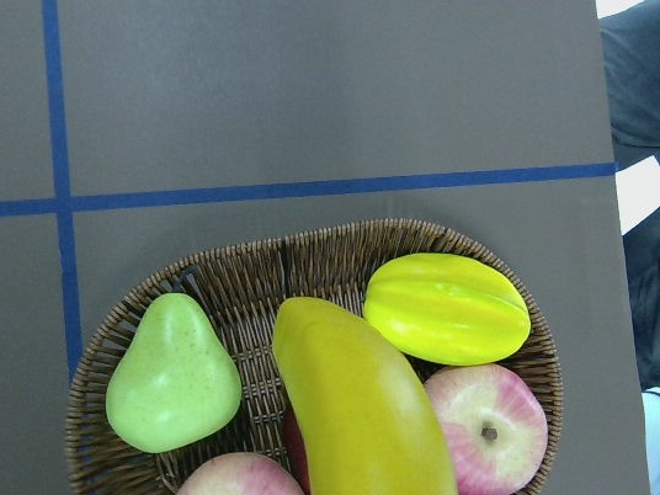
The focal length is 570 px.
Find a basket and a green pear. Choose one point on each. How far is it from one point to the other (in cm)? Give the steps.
Basket: pixel (124, 486), depth: about 34.8 cm
Green pear: pixel (174, 390), depth: about 31.4 cm
Offset in the image plane: about 7.6 cm
Depth offset = 34.8 - 31.4 = 3.4 cm
Straight-line distance = sqrt(offset in the image plane^2 + depth offset^2) = sqrt(7.6^2 + 3.4^2) = 8.3 cm
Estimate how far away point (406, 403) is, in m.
0.142
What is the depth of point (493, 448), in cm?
32.2
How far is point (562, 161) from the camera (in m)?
0.428
